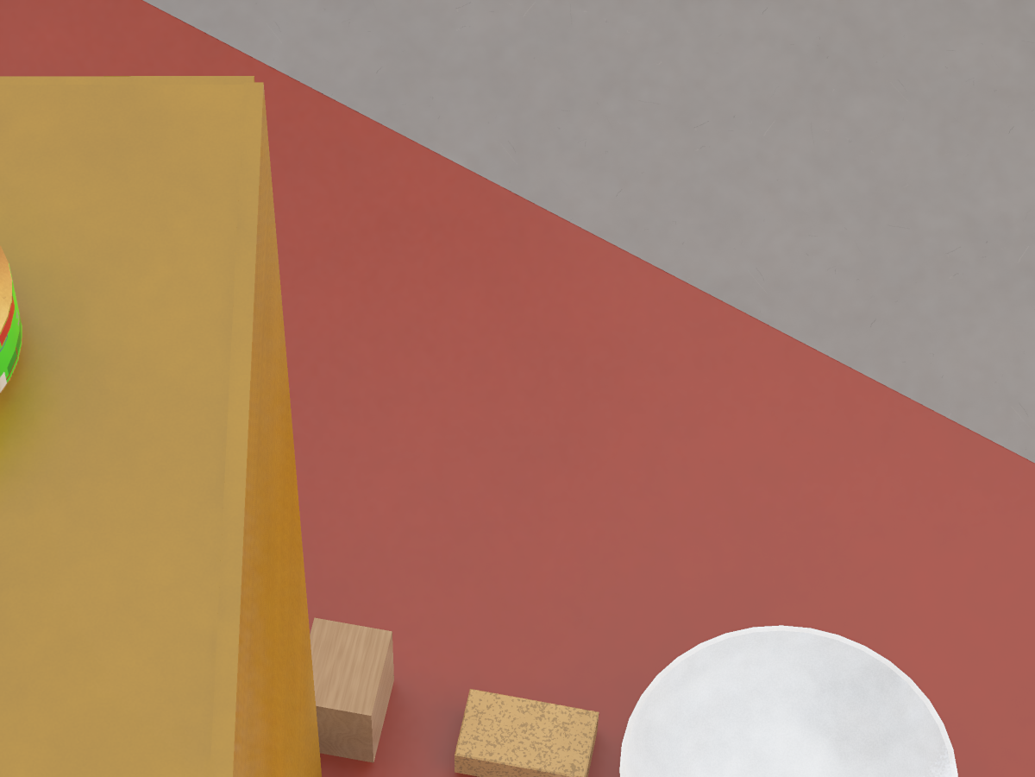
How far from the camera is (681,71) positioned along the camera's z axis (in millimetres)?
2701

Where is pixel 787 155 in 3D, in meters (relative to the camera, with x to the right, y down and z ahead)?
(0.242, -0.208, 2.647)

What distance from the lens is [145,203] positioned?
1043 mm

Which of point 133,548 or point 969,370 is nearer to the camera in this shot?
point 133,548

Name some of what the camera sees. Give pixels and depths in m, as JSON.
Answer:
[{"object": "block", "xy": [351, 686], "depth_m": 1.512}]

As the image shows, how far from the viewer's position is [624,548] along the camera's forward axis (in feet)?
5.320

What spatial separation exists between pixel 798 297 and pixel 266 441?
1511 mm

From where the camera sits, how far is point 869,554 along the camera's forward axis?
5.321 feet

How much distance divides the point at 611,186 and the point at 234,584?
1696 millimetres

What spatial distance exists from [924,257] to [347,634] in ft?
3.838

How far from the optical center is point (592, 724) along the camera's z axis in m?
1.537

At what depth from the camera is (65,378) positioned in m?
1.000

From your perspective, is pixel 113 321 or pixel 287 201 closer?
pixel 113 321

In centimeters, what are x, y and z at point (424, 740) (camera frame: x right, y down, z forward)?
(-4.9, 18.4, 155.3)

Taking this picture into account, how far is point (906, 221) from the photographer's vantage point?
2607 mm

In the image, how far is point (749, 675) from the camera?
1544 mm

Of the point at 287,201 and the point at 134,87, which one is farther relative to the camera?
the point at 287,201

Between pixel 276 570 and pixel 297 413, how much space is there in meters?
0.530
